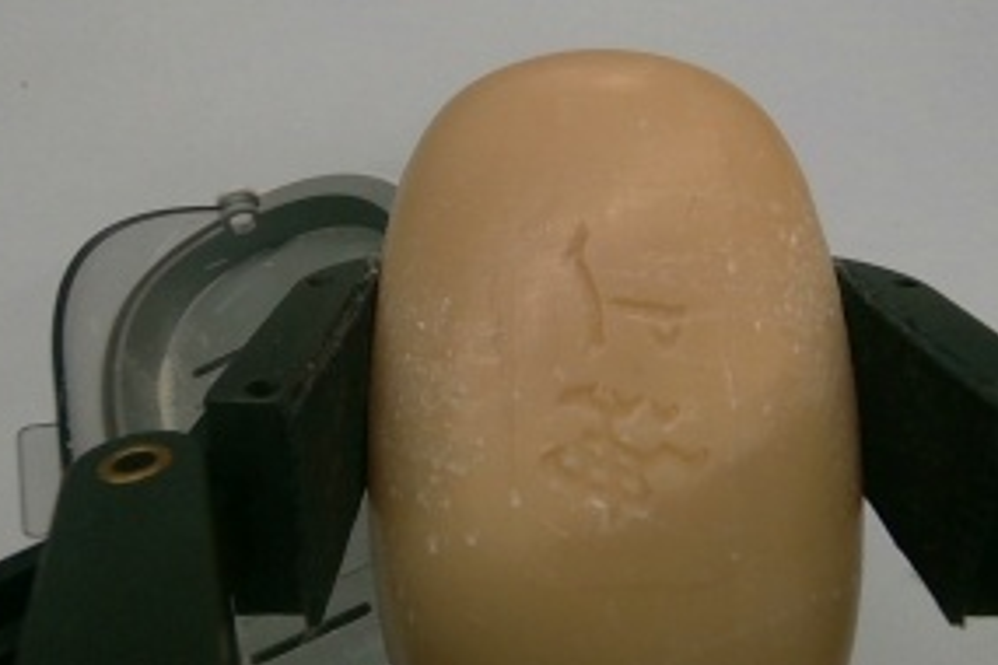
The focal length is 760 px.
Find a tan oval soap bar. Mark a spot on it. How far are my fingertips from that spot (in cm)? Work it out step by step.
Where the fingertips would meet: at (586, 320), depth ≈ 11.4 cm
Tan oval soap bar: at (618, 495), depth ≈ 7.0 cm
Ahead = object depth − fingertip depth = 7.0 − 11.4 = -4.4 cm
Right of the fingertips ≈ -0.1 cm
Down from the fingertips ≈ 1.3 cm
Distance = √(ahead² + right² + down²) = √((-4.4)² + (-0.1)² + 1.3²) = 4.6 cm
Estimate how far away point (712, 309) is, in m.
0.076
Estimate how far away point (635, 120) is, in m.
0.085
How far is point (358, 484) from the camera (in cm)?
8.3
